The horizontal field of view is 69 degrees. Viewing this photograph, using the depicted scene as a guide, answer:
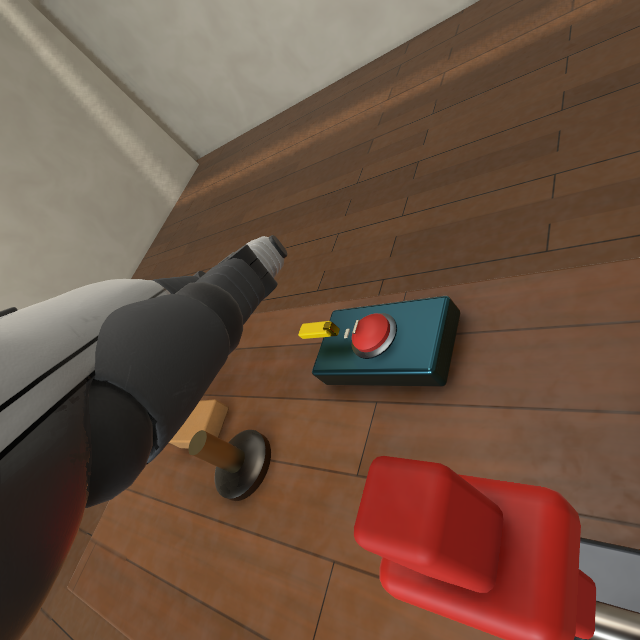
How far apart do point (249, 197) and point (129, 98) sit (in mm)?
2154

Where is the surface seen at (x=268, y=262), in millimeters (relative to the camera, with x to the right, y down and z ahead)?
(-18, -20, 160)

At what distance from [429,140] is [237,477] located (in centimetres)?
236.0

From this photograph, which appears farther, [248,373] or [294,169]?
[294,169]

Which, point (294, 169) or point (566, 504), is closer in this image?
point (566, 504)

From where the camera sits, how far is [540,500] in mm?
188

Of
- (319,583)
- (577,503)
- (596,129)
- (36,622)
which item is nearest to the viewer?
(577,503)

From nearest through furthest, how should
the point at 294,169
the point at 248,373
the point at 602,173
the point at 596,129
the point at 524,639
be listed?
the point at 524,639 < the point at 248,373 < the point at 602,173 < the point at 596,129 < the point at 294,169

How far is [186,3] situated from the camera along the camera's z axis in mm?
3955

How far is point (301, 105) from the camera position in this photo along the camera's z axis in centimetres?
437.9

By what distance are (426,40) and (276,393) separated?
3.406m

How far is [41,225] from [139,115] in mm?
1671

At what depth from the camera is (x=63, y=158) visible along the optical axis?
4.350 metres

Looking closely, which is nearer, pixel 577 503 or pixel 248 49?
pixel 577 503

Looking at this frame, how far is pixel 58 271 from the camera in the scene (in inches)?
166.68

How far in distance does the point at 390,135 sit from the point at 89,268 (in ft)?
10.239

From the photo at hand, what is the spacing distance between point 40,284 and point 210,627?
4.103 m

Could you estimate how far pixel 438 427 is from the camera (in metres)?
0.763

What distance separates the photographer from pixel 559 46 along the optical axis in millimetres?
2412

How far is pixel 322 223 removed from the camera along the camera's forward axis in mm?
2939

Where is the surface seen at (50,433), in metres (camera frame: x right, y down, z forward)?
(-0.037, 0.016, 0.064)

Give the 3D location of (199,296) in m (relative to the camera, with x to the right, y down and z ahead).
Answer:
(-0.030, -0.006, 0.115)

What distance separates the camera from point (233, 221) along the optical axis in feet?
12.696
